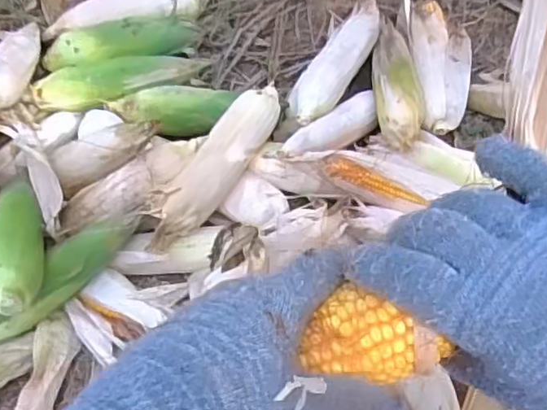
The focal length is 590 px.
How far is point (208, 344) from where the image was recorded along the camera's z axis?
0.254 meters

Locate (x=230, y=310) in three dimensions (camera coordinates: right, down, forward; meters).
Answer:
(-0.019, 0.048, 0.271)

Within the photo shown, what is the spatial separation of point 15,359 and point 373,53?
0.662 m

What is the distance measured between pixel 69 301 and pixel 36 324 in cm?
4.8

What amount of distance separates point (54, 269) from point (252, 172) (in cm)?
28.7

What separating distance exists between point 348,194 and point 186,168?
8.59 inches

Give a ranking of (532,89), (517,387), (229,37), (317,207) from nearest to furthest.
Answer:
(517,387) < (532,89) < (317,207) < (229,37)

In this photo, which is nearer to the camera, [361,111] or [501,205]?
[501,205]

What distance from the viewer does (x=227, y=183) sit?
2.697 ft

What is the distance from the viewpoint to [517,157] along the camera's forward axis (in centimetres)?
28.0

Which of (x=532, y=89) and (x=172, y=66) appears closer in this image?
(x=532, y=89)

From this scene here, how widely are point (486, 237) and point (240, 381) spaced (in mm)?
128

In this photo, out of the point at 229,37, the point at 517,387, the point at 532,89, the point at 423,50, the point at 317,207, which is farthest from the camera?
the point at 229,37

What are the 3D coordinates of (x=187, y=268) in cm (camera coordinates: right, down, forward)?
(-11.6, 9.0, 83.9)

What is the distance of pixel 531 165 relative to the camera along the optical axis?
0.274 meters

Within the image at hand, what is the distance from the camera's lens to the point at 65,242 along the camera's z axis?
80.8 centimetres

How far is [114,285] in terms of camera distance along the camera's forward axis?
2.712ft

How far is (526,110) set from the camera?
0.973 ft

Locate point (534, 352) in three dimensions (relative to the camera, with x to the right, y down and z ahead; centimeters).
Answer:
(11.7, 6.6, 24.7)

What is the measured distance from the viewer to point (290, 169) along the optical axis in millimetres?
835

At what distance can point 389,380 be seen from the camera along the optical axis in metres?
0.290

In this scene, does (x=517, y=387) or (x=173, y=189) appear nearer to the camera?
(x=517, y=387)

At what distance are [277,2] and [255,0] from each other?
0.121 ft
